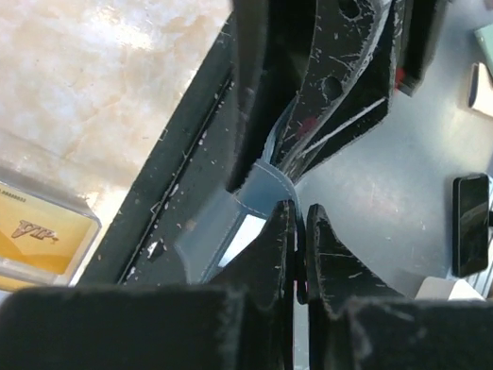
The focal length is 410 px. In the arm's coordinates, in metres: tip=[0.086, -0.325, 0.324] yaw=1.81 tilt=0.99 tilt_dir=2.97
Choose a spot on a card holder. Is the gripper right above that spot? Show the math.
Card holder: pixel (218, 228)
Spot straight below the gripper: (138, 181)
Offset right in the picture ≈ -0.019 m, ignoring height (the point only appears right of the landing spot because of the viewpoint)
Offset up in the picture ≈ -0.009 m
Picture right, in the arm's axes = (cos(yaw), sin(yaw)) = (cos(1.81), sin(1.81)) = (-0.237, 0.972)
Picture up, in the arm's axes = (-sin(yaw), cos(yaw)) = (-0.972, -0.237)
Move = offset right × picture right + offset up × picture up = -0.019 × (-0.237, 0.972) + (-0.009) × (-0.972, -0.237) = (0.013, -0.016) m
Target = tip + move = (0.086, -0.325) + (0.013, -0.016) = (0.099, -0.341) m
Distance to move = √(0.013² + (-0.016)²) = 0.021 m
Lined up (within 0.02 m)? 0.021 ≥ 0.02, so no
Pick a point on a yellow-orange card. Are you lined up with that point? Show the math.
Yellow-orange card: pixel (25, 228)
Spot straight below the gripper: (138, 181)
Offset right in the picture ≈ -0.097 m
Offset up in the picture ≈ -0.037 m
Picture right, in the arm's axes = (cos(yaw), sin(yaw)) = (cos(1.81), sin(1.81)) = (-0.237, 0.972)
Picture up, in the arm's axes = (-sin(yaw), cos(yaw)) = (-0.972, -0.237)
Move = offset right × picture right + offset up × picture up = -0.097 × (-0.237, 0.972) + (-0.037) × (-0.972, -0.237) = (0.059, -0.086) m
Target = tip + move = (0.086, -0.325) + (0.059, -0.086) = (0.145, -0.411) m
Distance to move = √(0.059² + (-0.086)²) = 0.104 m
Lined up (within 0.02 m)? 0.104 ≥ 0.02, so no
